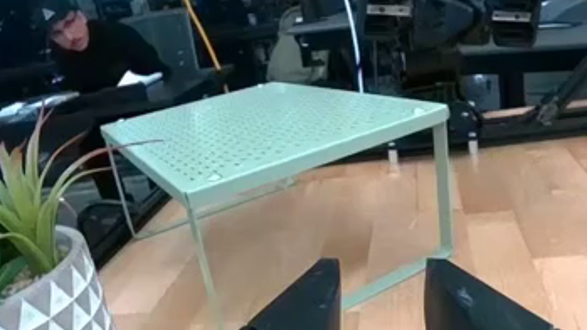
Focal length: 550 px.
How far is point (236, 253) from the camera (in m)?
0.556
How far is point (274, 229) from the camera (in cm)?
59.4
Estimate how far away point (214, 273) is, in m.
0.524
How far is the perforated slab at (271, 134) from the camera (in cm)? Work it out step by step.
True size: about 22.6 cm
Edges: (141, 168), (410, 99)
Apparent size = sqrt((410 - 141)^2 + (168 - 99)^2) = 278 px
Depth = focal length * true size / apparent size = 550 * 22.6 / 278 = 44.7 cm
